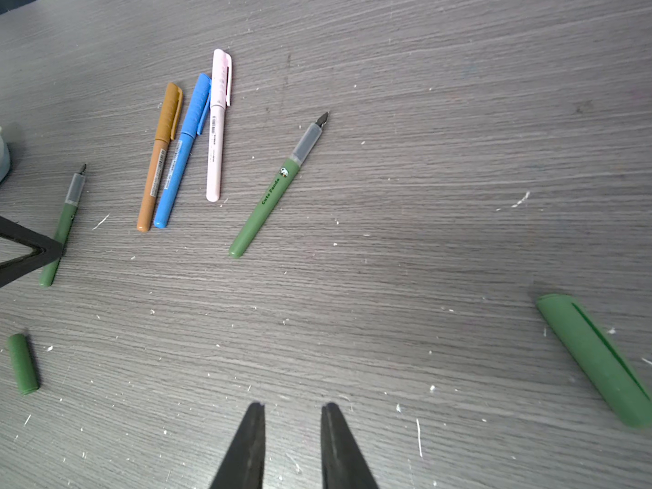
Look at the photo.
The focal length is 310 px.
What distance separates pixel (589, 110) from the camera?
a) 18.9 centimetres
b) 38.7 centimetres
a) 18.9 centimetres
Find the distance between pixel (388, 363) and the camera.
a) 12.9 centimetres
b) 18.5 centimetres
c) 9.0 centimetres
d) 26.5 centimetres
b) 18.5 centimetres
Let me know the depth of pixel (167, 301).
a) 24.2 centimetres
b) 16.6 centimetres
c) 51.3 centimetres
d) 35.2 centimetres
a) 24.2 centimetres
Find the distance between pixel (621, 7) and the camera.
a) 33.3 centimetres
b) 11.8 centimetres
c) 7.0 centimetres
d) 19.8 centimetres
d) 19.8 centimetres
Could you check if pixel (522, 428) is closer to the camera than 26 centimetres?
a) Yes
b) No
a) Yes
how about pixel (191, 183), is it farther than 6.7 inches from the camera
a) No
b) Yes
b) Yes
